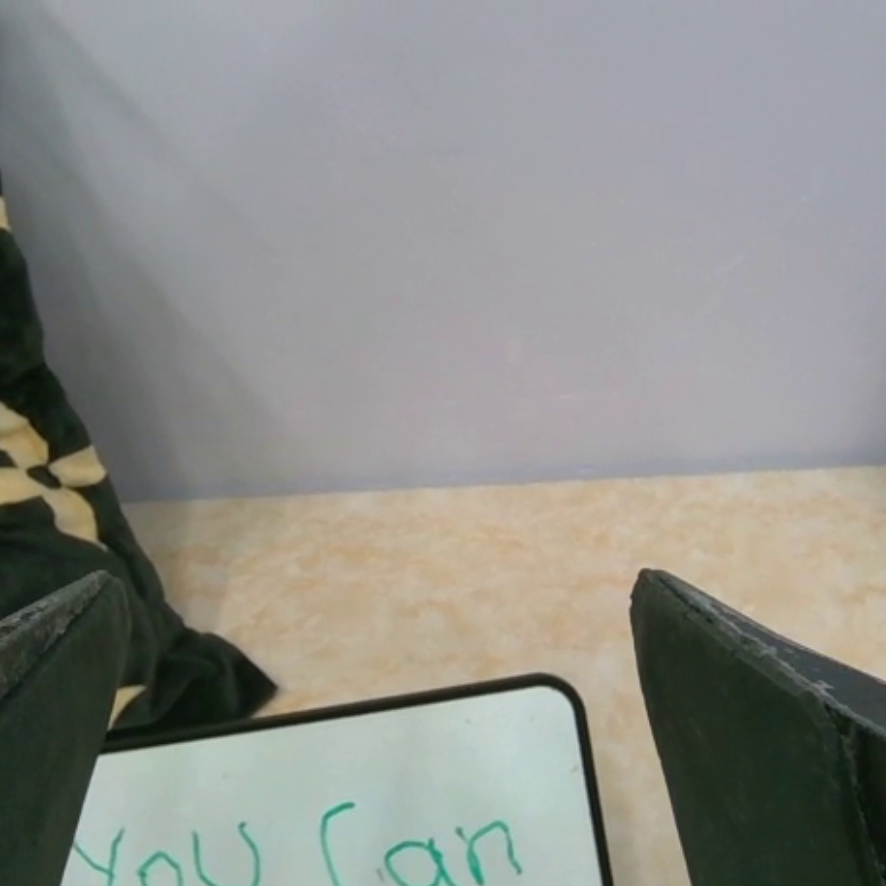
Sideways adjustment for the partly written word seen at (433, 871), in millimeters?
19 millimeters right or so.
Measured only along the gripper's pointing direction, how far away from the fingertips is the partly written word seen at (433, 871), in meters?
0.031 meters ahead.
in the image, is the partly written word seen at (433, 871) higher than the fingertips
No.
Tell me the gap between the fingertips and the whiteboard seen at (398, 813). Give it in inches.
I estimate 11.3 inches.
